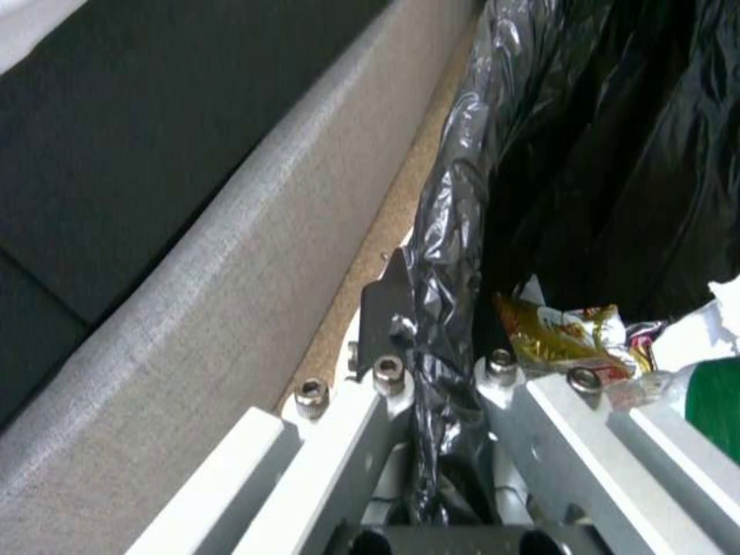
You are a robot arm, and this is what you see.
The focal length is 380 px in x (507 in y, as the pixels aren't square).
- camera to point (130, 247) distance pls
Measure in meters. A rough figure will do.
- Estimated at 0.27 m.
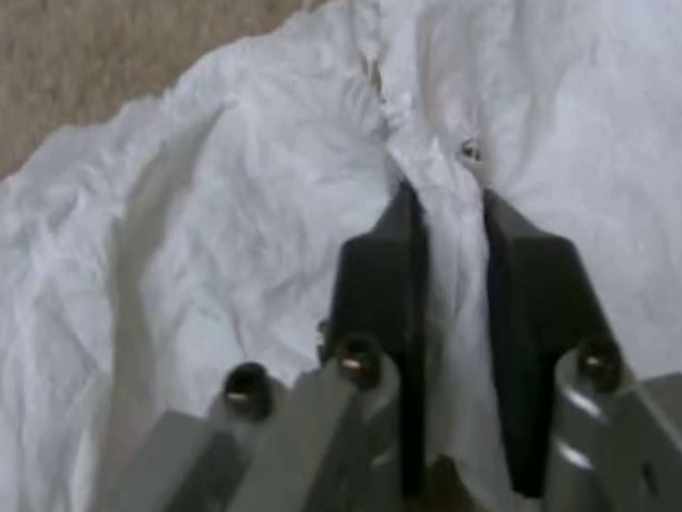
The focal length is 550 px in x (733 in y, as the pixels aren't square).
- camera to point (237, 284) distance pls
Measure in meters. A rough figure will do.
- Estimated at 0.13 m.
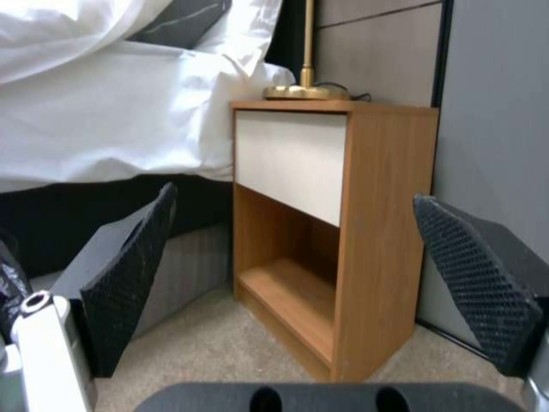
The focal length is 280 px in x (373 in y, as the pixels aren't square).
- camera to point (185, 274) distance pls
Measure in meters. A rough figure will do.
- Estimated at 0.76 m.
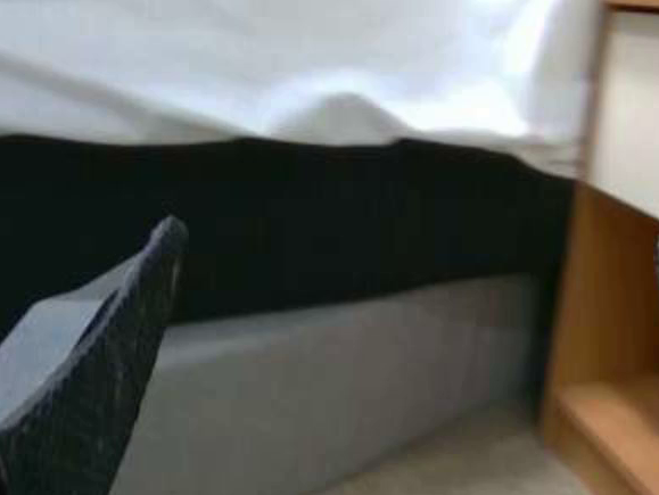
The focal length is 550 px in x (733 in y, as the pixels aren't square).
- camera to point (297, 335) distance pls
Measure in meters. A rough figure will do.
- Estimated at 0.54 m.
